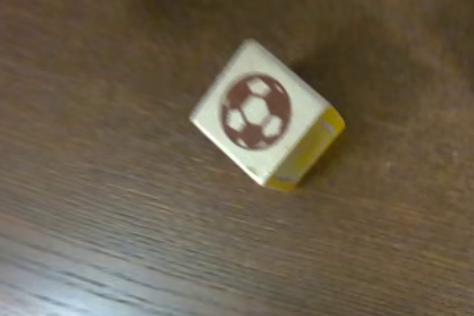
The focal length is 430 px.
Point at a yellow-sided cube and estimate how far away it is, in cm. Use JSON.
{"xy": [265, 117], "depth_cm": 12.2}
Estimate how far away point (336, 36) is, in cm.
14.6
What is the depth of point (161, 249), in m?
0.167
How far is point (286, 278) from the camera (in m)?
0.154
